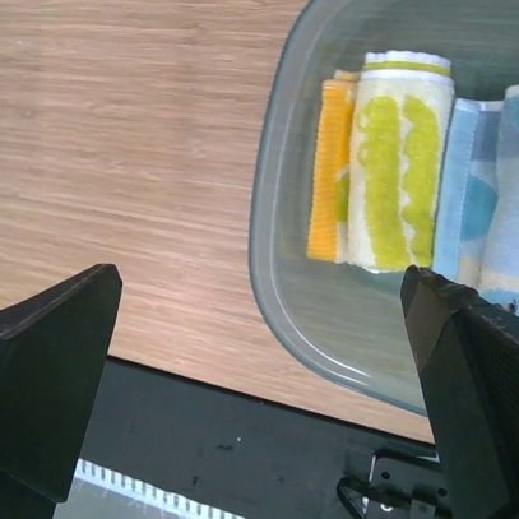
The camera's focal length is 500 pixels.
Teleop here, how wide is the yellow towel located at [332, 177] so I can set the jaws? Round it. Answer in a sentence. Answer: Measured across, the yellow towel located at [332, 177] comes to 2 centimeters.
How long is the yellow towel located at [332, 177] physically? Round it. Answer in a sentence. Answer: Physically, the yellow towel located at [332, 177] is about 12 centimeters in length.
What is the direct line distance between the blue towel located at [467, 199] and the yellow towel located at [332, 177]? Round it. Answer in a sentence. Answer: The Euclidean distance from the blue towel located at [467, 199] to the yellow towel located at [332, 177] measures 8 centimeters.
